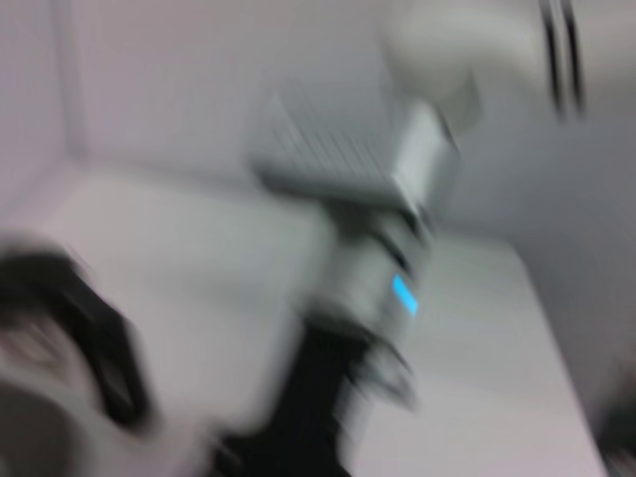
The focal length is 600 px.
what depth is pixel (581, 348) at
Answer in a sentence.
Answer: In this image, the depth of pixel (581, 348) is roughly 0.900 m.
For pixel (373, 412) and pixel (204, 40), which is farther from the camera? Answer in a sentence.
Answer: Comparing pixel (204, 40) and pixel (373, 412), the more distant object is pixel (204, 40).
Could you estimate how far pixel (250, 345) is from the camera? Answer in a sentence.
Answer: From where the picture was taken, pixel (250, 345) is about 0.574 m away.
